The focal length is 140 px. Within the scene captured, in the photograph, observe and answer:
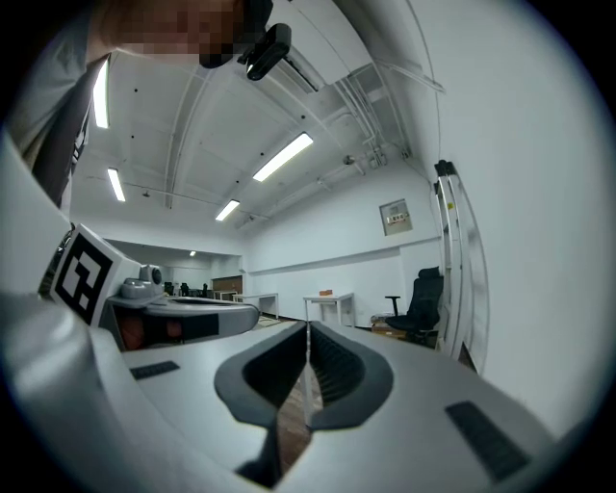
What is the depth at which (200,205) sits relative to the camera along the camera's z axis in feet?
11.972

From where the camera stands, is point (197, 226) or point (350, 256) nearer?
point (350, 256)

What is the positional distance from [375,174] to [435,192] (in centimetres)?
148.4

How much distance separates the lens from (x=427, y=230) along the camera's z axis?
1.831m

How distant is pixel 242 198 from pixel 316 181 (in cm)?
206.5

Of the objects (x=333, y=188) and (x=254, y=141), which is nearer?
(x=254, y=141)

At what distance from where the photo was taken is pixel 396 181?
2172 mm

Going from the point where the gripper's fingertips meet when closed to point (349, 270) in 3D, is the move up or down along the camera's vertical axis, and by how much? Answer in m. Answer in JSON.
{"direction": "down", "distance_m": 0.325}

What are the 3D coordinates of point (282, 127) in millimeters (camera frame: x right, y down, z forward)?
(-423, -1959, 1898)

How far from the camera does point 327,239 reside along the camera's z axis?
2985mm

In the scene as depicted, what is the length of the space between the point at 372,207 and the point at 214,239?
470.3 centimetres

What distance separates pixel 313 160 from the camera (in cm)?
251.5

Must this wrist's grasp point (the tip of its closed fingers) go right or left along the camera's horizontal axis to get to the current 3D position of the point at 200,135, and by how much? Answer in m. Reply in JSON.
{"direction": "left", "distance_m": 1.779}

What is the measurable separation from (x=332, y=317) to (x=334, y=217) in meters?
2.058

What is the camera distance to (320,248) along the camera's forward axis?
10.148 ft

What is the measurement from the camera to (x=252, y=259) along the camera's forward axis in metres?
4.815

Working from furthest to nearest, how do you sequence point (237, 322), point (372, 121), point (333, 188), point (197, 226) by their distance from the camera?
1. point (197, 226)
2. point (333, 188)
3. point (372, 121)
4. point (237, 322)

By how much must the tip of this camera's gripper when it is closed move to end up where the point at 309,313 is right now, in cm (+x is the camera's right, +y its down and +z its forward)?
(1.7, 139.2, 307.8)

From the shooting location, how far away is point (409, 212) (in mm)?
2024

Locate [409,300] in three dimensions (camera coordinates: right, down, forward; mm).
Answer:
(1555, 782, 1928)

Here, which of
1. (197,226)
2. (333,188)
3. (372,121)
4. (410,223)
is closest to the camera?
(372,121)

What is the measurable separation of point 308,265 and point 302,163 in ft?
7.176

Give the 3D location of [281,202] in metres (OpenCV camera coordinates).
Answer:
(-0.681, -1.182, 3.475)

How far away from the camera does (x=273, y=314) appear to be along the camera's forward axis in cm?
399.9

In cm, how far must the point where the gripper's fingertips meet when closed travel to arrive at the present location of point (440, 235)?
250.0

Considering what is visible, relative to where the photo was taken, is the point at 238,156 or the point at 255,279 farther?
the point at 255,279

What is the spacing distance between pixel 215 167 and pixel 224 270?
15.715ft
